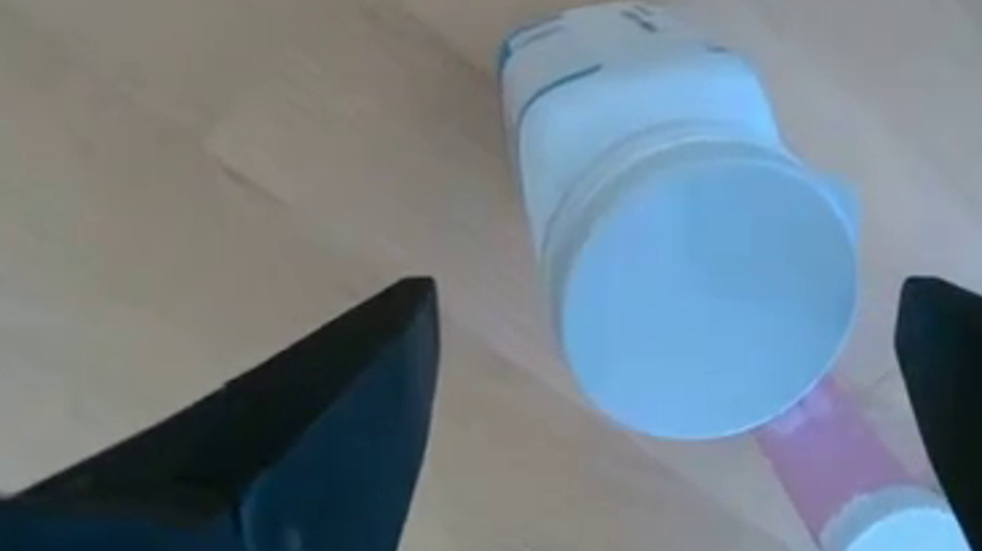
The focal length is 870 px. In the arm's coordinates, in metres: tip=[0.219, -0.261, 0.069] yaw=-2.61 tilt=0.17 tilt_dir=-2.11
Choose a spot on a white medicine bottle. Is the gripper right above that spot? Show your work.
White medicine bottle: at (656, 217)
Going straight down, the gripper lands at: (658, 328)
Error right in the image ≈ -0.001 m
Error up in the image ≈ 0.016 m
Image right, in the arm's axes = (cos(yaw), sin(yaw)) = (cos(-2.61), sin(-2.61)) = (-0.862, -0.507)
Image up, in the arm's axes = (-sin(yaw), cos(yaw)) = (0.507, -0.862)
Move = error right × image right + error up × image up = -0.001 × (-0.862, -0.507) + 0.016 × (0.507, -0.862) = (0.009, -0.013) m
Target = tip + move = (0.219, -0.261) + (0.009, -0.013) = (0.228, -0.274) m
Distance to move = √(0.009² + (-0.013)²) = 0.016 m
Lined up (within 0.02 m)? 0.016 < 0.02, so yes
